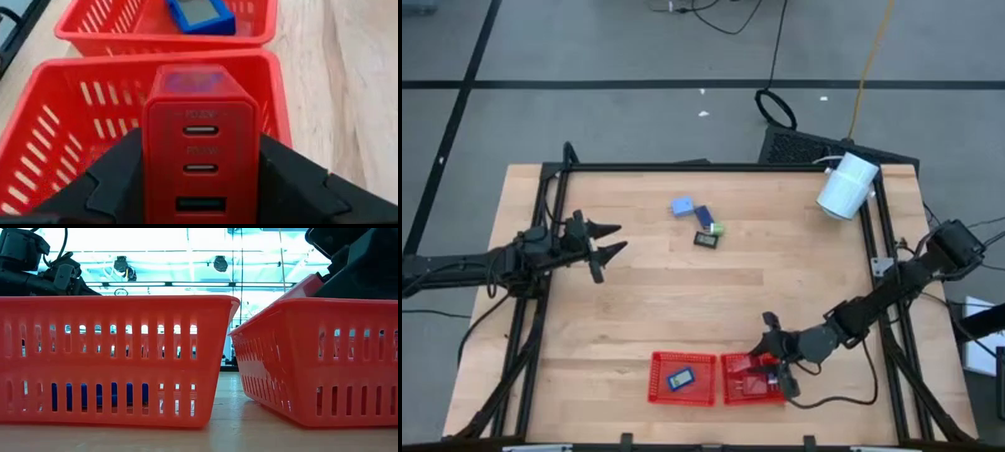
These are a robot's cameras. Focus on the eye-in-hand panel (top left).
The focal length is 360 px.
straight-line distance the red block located at column 202, row 129 to the surface at column 74, row 38: 117 mm
depth to the red block located at column 202, row 129: 84 mm
depth order the surface at column 74, row 38 vs the surface at column 321, row 98 - farther: the surface at column 321, row 98
the surface at column 171, row 89 distance to camera: 90 mm
the surface at column 114, row 207 ↔ the surface at column 88, row 155 distance: 141 mm
